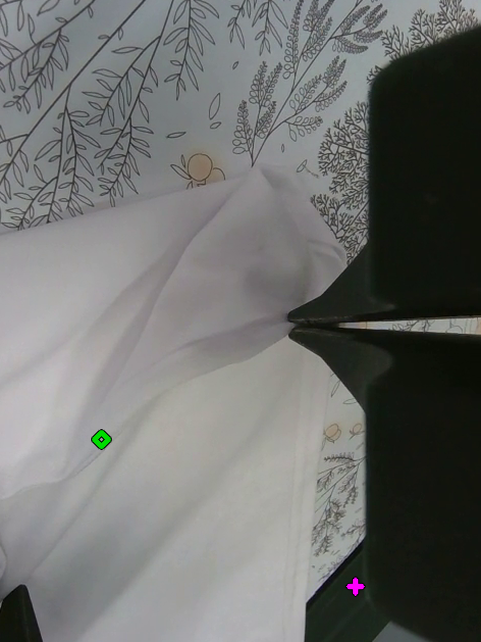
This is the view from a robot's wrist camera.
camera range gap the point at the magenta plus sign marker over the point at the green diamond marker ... 0.157 metres
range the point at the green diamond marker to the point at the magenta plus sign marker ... 0.272 metres
